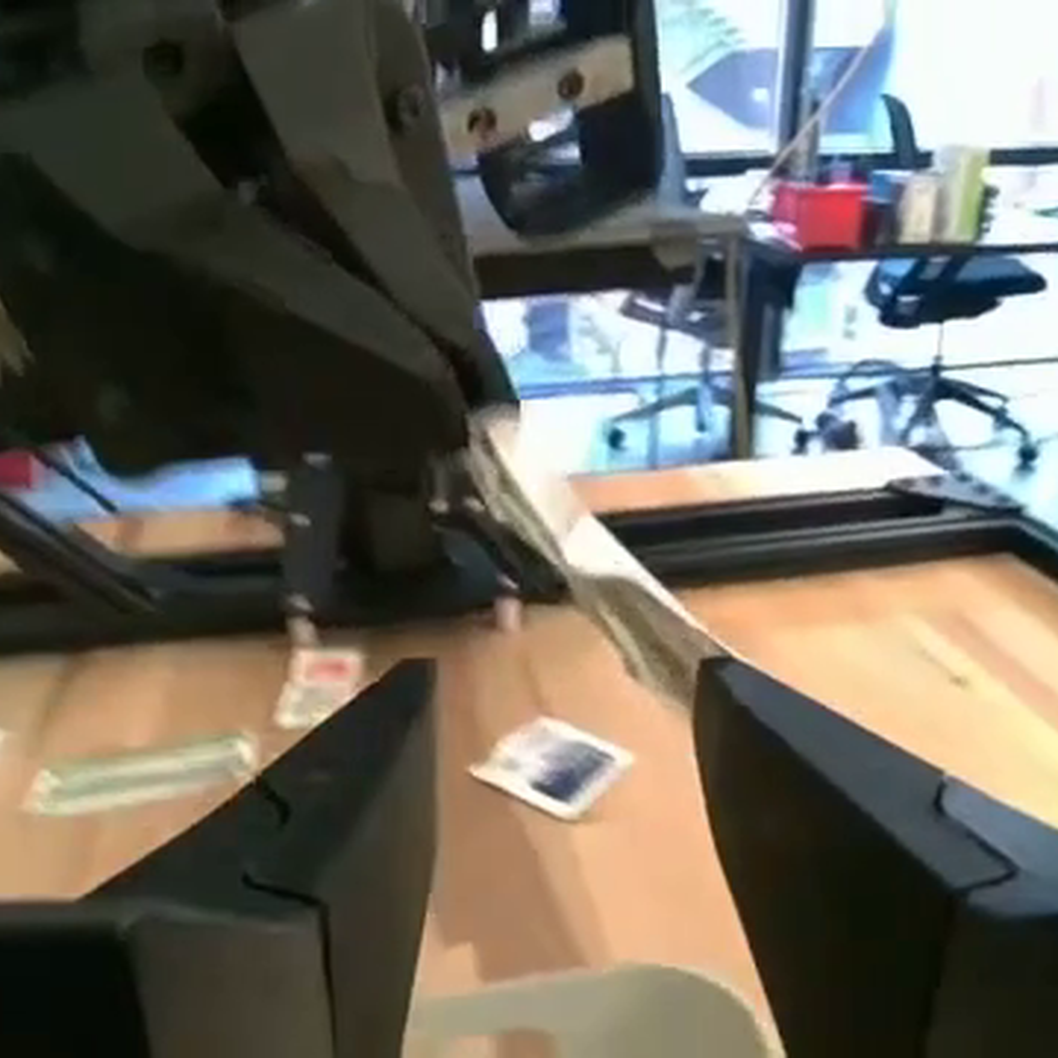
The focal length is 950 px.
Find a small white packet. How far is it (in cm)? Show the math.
Position in the image: (553, 765)
Edges: (501, 743), (606, 790)
Size in the image = √((606 - 501)² + (790 - 743)²) = 115 px
Real size ≈ 5.0 cm
Distance = focal length · real size / size in the image = 950 · 5.0 / 115 = 41.3 cm
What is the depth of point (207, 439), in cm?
15.2
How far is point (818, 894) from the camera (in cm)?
7.5
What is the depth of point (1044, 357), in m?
3.610
